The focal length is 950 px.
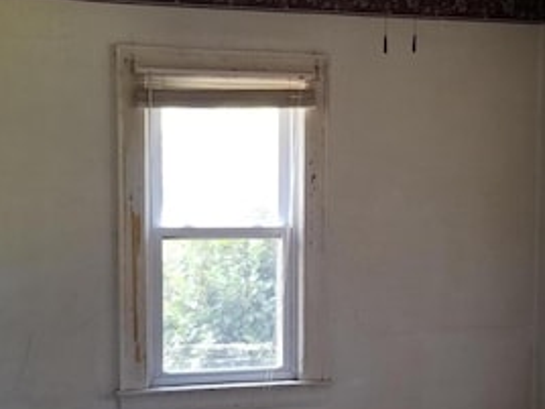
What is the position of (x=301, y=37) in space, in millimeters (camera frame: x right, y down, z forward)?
(142, -797, 4637)

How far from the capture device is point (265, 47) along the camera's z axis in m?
4.58

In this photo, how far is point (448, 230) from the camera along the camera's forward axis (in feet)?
15.9

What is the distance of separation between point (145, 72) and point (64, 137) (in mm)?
473

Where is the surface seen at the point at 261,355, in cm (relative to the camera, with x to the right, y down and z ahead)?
(-6, 74, 463)

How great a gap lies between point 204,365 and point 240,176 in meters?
0.93

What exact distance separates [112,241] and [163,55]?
88 cm

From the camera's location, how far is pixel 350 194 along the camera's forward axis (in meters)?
4.69

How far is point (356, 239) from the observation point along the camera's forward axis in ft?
15.4

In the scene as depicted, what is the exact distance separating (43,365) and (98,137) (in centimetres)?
107

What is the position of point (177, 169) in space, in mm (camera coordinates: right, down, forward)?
(-446, -160, 4498)

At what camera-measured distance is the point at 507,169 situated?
494cm

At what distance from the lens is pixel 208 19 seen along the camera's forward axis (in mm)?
4501

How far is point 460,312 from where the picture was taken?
4870 mm

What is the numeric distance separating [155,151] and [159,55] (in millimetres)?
435

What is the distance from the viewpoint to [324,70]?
4645 mm

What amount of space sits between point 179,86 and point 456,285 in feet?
5.68

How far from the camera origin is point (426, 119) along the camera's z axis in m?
4.82
